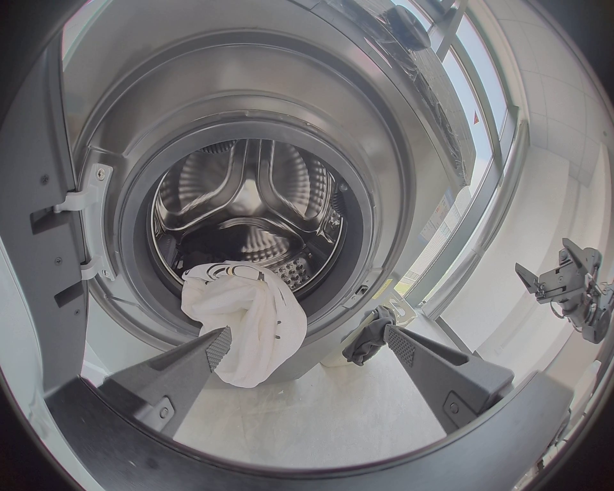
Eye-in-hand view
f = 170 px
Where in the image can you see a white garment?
x=250, y=326
